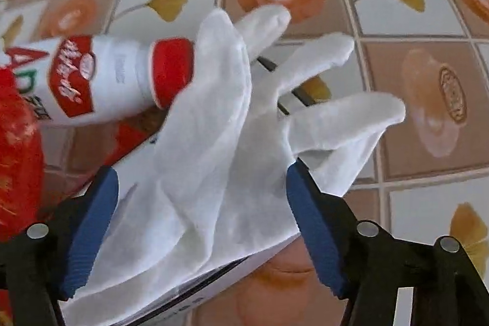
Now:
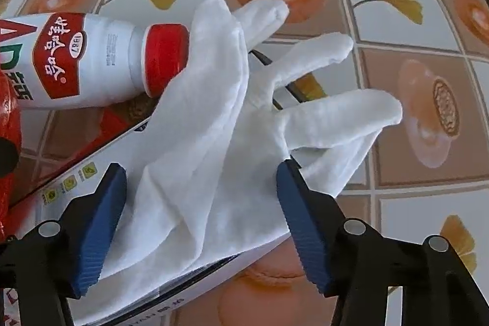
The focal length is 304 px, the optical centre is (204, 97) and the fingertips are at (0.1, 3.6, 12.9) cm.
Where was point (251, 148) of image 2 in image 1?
[257, 155]
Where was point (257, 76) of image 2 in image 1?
[262, 85]
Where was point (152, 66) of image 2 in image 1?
[160, 81]
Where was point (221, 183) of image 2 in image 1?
[229, 190]
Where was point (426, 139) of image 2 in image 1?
[433, 129]
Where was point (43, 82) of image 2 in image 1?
[60, 103]
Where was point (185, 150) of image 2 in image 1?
[193, 161]
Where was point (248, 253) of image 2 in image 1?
[260, 254]
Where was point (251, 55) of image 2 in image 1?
[256, 64]
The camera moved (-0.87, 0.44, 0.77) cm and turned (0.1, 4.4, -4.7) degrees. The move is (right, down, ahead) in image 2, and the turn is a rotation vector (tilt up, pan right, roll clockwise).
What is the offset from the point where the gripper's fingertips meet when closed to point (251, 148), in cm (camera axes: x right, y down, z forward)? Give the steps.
Same point in image 1: (257, 155)
Lens distortion: small
Without the rotation = (257, 155) rotated by (-0.1, -4.4, 4.7) degrees = (228, 158)
Parallax in x = 228 − 251 = -23 px
Pixels from centre = 228 − 204 = 24 px
Depth = (focal length × move right − pixels from centre × move ahead) / parallax = (304 × (-0.87) − 24 × 0.77) / (-23) = (-264.48 − 18.48) / (-23) = -282.96 / (-23) = 12.3 cm
Right of the camera = (x − centre x) × depth / focal length = (251 − 204) × 12.3 / 304 = 1.9 cm
Down from the camera = (y − centre y) × depth / focal length = (148 − 97) × 12.3 / 304 = 2.1 cm
Offset = (right, down, depth) − fingertips = (1.9, 2.1, 12.3) − (0.1, 3.6, 12.9) = (1.8, -1.5, -0.6) cm
Between the fingers? maybe
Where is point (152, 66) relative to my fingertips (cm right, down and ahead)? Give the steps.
Same point in image 1: (160, 81)
Lens distortion: small
Without the rotation = (160, 81) rotated by (-0.1, -4.4, 4.7) degrees = (137, 77)
Parallax in x = 137 − 152 = -15 px
Pixels from centre = 137 − 204 = -67 px
Depth = (focal length × move right − pixels from centre × move ahead) / parallax = (304 × (-0.87) − (-67) × 0.77) / (-15) = (-264.48 − (-51.59)) / (-15) = -212.89 / (-15) = 14.2 cm
Right of the camera = (x − centre x) × depth / focal length = (152 − 204) × 14.2 / 304 = -2.4 cm
Down from the camera = (y − centre y) × depth / focal length = (66 − 97) × 14.2 / 304 = -1.4 cm
Offset = (right, down, depth) − fingertips = (-2.4, -1.4, 14.2) − (0.1, 3.6, 12.9) = (-2.5, -5.0, 1.3) cm
Between the fingers? no
